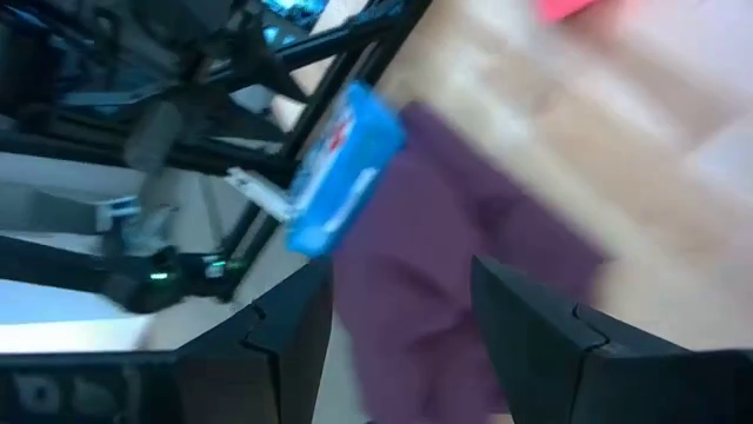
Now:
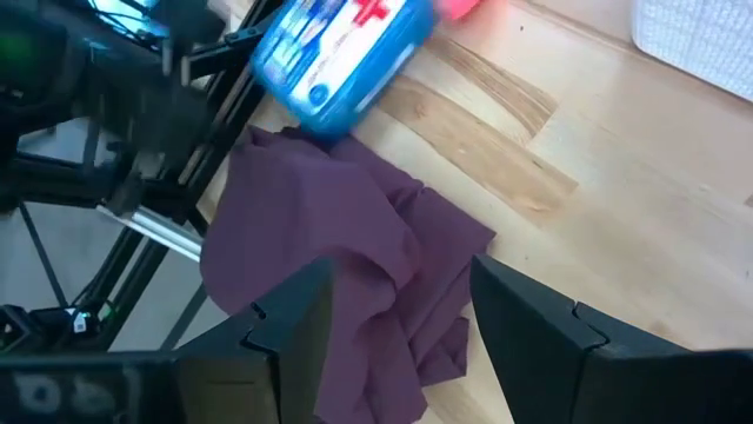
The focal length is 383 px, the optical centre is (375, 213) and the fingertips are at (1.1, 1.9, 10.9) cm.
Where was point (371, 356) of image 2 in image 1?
[436, 366]
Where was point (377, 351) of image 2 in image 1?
[443, 362]
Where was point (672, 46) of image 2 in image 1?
out of view
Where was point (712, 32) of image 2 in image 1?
out of view
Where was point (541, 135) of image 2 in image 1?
[709, 145]
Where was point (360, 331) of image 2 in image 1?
[418, 342]
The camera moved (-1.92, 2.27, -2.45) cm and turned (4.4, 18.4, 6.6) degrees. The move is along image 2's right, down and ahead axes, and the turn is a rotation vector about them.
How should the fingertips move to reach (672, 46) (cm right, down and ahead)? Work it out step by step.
Match in image 1: out of view, so can't triangulate
Estimated depth ≈ 24.8 cm
Right of the camera ≈ 19.5 cm
Down from the camera ≈ -10.9 cm
Offset = (right, down, depth) - fingertips = (19.5, -10.9, 24.8) - (1.1, 1.9, 10.9) = (18.4, -12.8, 13.9) cm
Between the fingers? no
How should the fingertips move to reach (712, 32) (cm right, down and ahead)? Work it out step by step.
Match in image 1: out of view, so can't triangulate
Estimated depth ≈ 23.1 cm
Right of the camera ≈ 20.6 cm
Down from the camera ≈ -11.0 cm
Offset = (right, down, depth) - fingertips = (20.6, -11.0, 23.1) - (1.1, 1.9, 10.9) = (19.5, -12.9, 12.2) cm
Between the fingers? no
